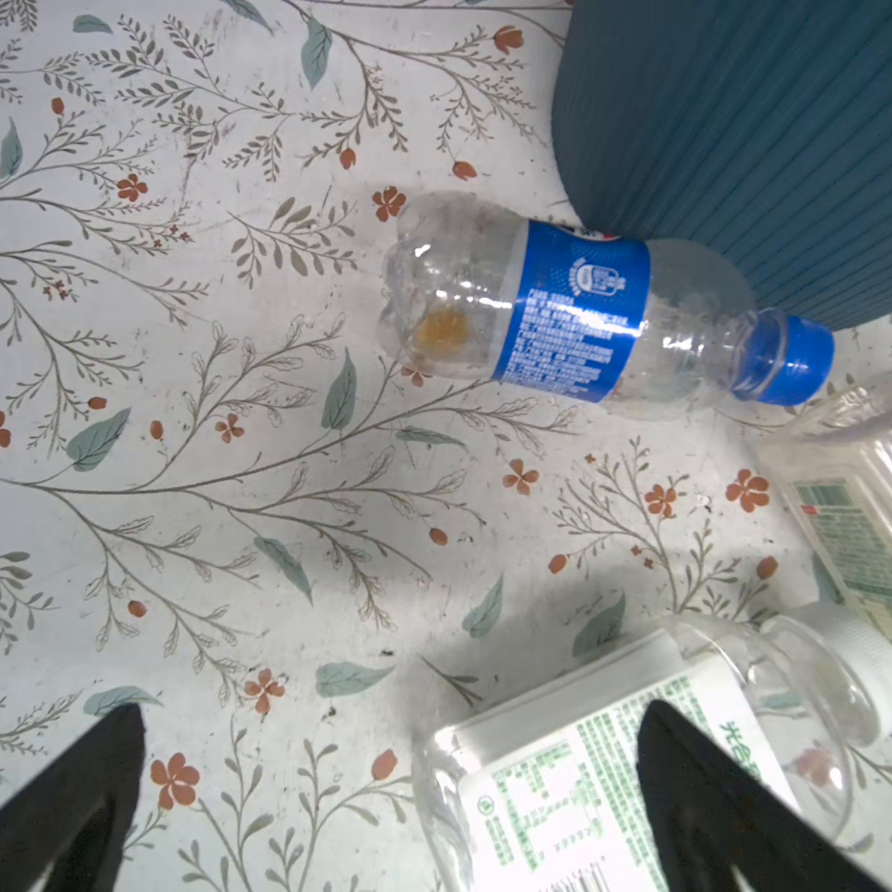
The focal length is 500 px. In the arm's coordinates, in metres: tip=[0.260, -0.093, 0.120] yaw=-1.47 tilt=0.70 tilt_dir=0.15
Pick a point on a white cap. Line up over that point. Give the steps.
White cap: at (880, 673)
Going straight down, the gripper lands at: (394, 650)
Gap right in the image ≈ 0.152 m
Gap up in the image ≈ -0.001 m
Image right, in the arm's axes = (cos(yaw), sin(yaw)) = (cos(-1.47), sin(-1.47)) = (0.101, -0.995)
Image up, in the arm's axes = (-sin(yaw), cos(yaw)) = (0.995, 0.101)
Move = gap right × image right + gap up × image up = 0.152 × (0.101, -0.995) + (-0.001) × (0.995, 0.101) = (0.014, -0.151) m
Target = tip + move = (0.260, -0.093) + (0.014, -0.151) = (0.274, -0.244) m
Distance to move = √(0.014² + (-0.151)²) = 0.152 m
Lined up already (within 0.02 m)? 0.152 ≥ 0.02, so no
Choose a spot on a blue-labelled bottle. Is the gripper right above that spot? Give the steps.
Blue-labelled bottle: at (632, 326)
Going straight down, the gripper lands at: (394, 650)
Gap right in the image ≈ 0.081 m
Gap up in the image ≈ 0.101 m
Image right, in the arm's axes = (cos(yaw), sin(yaw)) = (cos(-1.47), sin(-1.47)) = (0.101, -0.995)
Image up, in the arm's axes = (-sin(yaw), cos(yaw)) = (0.995, 0.101)
Move = gap right × image right + gap up × image up = 0.081 × (0.101, -0.995) + 0.101 × (0.995, 0.101) = (0.109, -0.070) m
Target = tip + move = (0.260, -0.093) + (0.109, -0.070) = (0.369, -0.163) m
Distance to move = √(0.109² + (-0.070)²) = 0.130 m
Lined up (within 0.02 m)? 0.130 ≥ 0.02, so no
